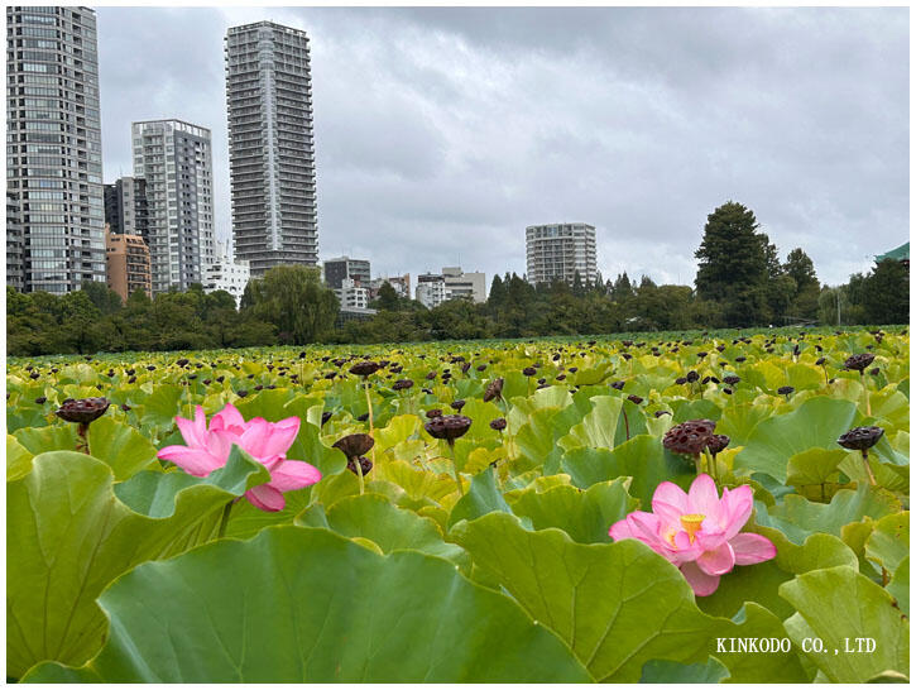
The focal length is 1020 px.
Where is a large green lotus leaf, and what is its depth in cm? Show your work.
Pixel: (315, 618)
Opposite edges: (38, 667), (572, 656)
Span in the image = sqrt((572 - 38)**2 + (667 - 656)**2) = 534 px
Physical span ~ 54.0 cm
Distance from the camera = focal length * physical span / span in the image = 1020 * 54.0 / 534 = 103.1 cm
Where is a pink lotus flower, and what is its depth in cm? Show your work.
Pixel: (249, 441)
Opposite edges: (178, 429), (320, 477)
Span in the image = sqrt((320 - 178)**2 + (477 - 429)**2) = 150 px
Physical span ~ 19.1 cm
Distance from the camera = focal length * physical span / span in the image = 1020 * 19.1 / 150 = 129.9 cm
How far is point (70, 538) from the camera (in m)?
1.174
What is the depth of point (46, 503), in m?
1.171
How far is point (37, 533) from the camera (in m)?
1.169
